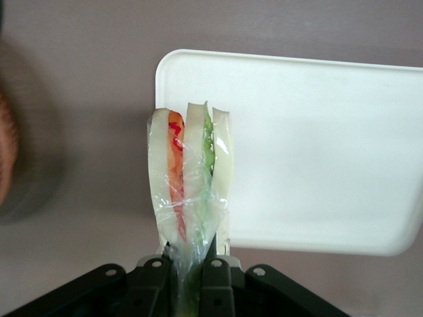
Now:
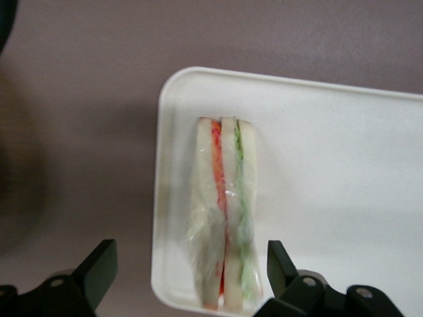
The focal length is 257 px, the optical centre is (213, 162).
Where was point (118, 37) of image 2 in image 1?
[119, 29]
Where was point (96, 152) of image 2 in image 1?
[106, 122]
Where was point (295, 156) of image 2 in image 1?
[258, 113]
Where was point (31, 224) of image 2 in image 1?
[54, 186]
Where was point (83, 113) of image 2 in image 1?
[94, 90]
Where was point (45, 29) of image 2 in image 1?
[59, 25]
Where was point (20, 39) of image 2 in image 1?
[40, 34]
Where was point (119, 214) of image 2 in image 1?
[127, 170]
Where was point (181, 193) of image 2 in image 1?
hidden
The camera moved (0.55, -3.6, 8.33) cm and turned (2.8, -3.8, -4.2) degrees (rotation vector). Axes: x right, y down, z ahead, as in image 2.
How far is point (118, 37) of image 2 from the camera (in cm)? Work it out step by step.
Match in image 1: (119, 29)
Lens distortion: small
Corrected for the turn = (119, 29) rotated by (-2.8, 3.8, 4.2) degrees = (149, 41)
Shift in x = 149 - 118 = 31 px
Pixels from centre = 149 - 213 = -64 px
Depth = (focal length · move right - pixels from centre · move ahead) / shift = (257 · 0.55 - (-64) · 8.33) / 31 = (141.35 - (-533.12)) / 31 = 674.47 / 31 = 21.8 cm
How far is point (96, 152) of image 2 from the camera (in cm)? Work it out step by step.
Match in image 1: (106, 122)
Lens distortion: small
Corrected for the turn = (106, 122) rotated by (-2.8, 3.8, 4.2) degrees = (129, 129)
Shift in x = 129 - 96 = 33 px
Pixels from centre = 129 - 213 = -84 px
Depth = (focal length · move right - pixels from centre · move ahead) / shift = (257 · 0.55 - (-84) · 8.33) / 33 = (141.35 - (-699.72)) / 33 = 841.07 / 33 = 25.5 cm
